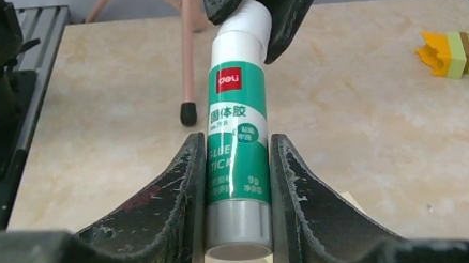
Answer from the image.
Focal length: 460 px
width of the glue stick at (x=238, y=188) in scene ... 0.7 inches
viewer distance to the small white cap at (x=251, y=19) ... 6.6 inches
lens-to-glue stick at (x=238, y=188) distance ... 5.0 inches
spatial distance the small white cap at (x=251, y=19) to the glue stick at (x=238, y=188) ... 2.6 inches
